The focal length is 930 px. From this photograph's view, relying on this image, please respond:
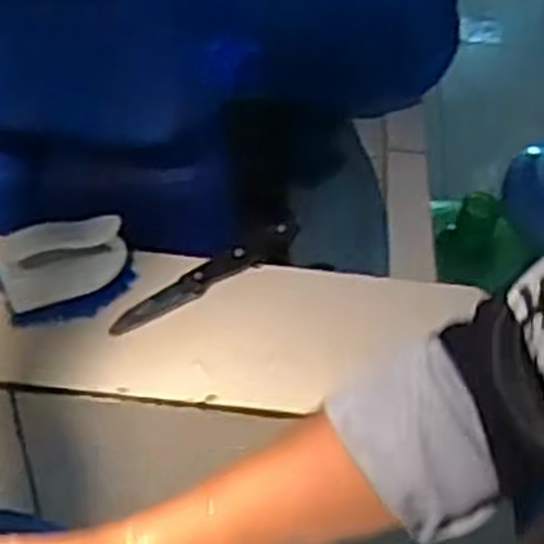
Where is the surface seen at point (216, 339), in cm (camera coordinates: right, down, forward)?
(-4.3, 5.2, 71.0)

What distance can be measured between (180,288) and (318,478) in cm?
28.0

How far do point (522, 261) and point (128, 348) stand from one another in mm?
885

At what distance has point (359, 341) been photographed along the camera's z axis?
71.4 cm

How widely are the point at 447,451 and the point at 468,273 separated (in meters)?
1.004

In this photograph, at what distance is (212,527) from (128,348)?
0.808 feet

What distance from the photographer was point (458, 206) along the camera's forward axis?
4.822 feet

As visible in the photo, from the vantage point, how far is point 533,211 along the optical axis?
147.2 centimetres

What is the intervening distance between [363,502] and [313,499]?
0.087 feet

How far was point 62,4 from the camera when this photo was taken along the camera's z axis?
0.614 m

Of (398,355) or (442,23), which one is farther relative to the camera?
(442,23)

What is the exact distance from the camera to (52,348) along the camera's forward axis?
69.0 cm

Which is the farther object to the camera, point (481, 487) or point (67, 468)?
point (67, 468)

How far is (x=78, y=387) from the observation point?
0.674 m

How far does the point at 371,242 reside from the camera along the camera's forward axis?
1093 millimetres

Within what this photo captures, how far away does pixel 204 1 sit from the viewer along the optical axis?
2.083 ft

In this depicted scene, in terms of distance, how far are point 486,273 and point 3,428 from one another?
85.1 centimetres

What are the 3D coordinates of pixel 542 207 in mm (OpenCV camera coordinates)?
(418, -100, 1478)

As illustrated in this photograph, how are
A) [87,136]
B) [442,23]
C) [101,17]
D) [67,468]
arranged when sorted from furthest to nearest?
[442,23] > [67,468] > [87,136] > [101,17]

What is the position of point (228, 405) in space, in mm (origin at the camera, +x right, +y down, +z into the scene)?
(-33, 99, 685)

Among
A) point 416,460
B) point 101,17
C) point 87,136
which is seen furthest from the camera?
point 87,136

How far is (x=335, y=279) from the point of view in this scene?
75.5cm

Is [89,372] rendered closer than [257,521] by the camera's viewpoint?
No
